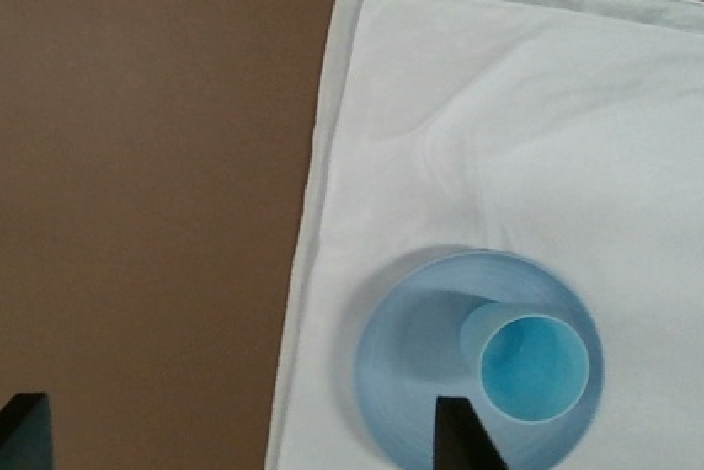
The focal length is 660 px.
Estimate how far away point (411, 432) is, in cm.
52.0
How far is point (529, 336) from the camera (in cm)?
50.2
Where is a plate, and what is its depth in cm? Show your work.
Location: (410, 366)
Edges: (354, 379), (599, 349)
Span in the image = sqrt((599 - 354)^2 + (379 - 349)^2) = 247 px
Physical span ≈ 19.8 cm
Depth = focal length * physical span / span in the image = 660 * 19.8 / 247 = 52.9 cm
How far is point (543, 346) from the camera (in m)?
0.493
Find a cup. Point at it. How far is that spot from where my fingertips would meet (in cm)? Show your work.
Where the fingertips would meet: at (242, 434), depth ≈ 16.4 cm
Cup: at (534, 366), depth ≈ 49.2 cm
Forward = object depth - fingertip depth = 49.2 - 16.4 = 32.8 cm
Right of the fingertips ≈ 20.1 cm
Down from the fingertips ≈ 7.3 cm
Straight-line distance = sqrt(forward^2 + right^2 + down^2) = sqrt(32.8^2 + 20.1^2 + 7.3^2) = 39.2 cm
